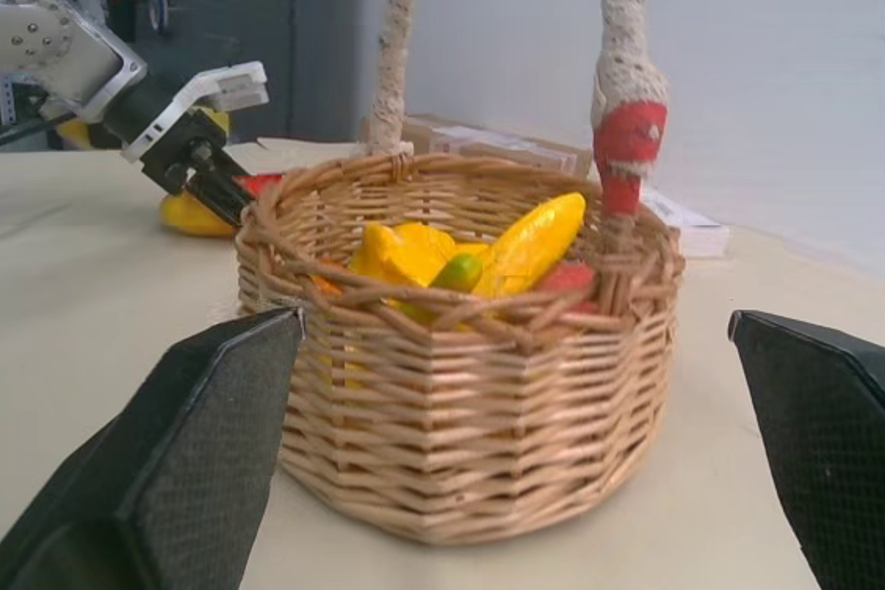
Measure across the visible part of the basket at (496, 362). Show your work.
True span ~ 18.4 cm
Opposite edges: (238, 237), (653, 438)
Apparent span = sqrt((653 - 238)**2 + (438 - 237)**2) = 461 px
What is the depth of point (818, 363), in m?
0.08
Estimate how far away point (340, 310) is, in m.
0.20
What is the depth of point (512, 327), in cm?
19.1
